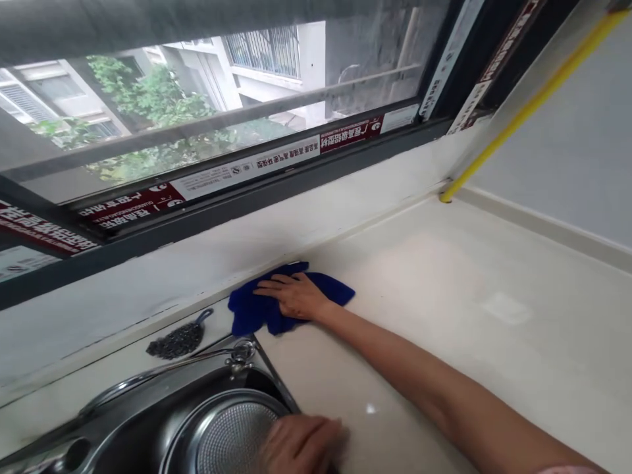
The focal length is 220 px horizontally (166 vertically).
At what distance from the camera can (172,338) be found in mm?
358

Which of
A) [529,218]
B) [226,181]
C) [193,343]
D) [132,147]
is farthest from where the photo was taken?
[529,218]

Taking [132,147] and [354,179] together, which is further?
[354,179]

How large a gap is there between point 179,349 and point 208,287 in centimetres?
13.7

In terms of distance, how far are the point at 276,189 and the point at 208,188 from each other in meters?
0.091

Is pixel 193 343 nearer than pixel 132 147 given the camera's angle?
No

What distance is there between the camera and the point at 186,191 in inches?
10.31

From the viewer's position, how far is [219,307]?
0.428 m

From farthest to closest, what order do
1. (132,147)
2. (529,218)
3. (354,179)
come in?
1. (529,218)
2. (354,179)
3. (132,147)

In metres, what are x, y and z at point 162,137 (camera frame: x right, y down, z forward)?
(-0.159, -0.136, 0.211)

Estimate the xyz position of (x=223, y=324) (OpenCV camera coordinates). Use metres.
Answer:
(-0.181, 0.226, 0.408)

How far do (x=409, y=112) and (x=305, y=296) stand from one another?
46.2 centimetres

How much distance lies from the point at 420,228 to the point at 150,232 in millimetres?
633

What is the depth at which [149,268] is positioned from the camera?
367 mm

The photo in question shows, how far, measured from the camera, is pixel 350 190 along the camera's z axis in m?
0.484

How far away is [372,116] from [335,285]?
0.406 meters

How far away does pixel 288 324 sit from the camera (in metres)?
0.400

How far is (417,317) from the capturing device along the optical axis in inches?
16.35

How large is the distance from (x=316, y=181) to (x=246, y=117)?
13.5 centimetres

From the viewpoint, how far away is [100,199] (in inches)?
8.51

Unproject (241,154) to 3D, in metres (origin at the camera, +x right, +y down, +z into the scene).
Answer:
(-0.096, -0.139, 0.268)

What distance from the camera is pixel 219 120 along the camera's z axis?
23.1cm

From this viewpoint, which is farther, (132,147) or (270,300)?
(270,300)
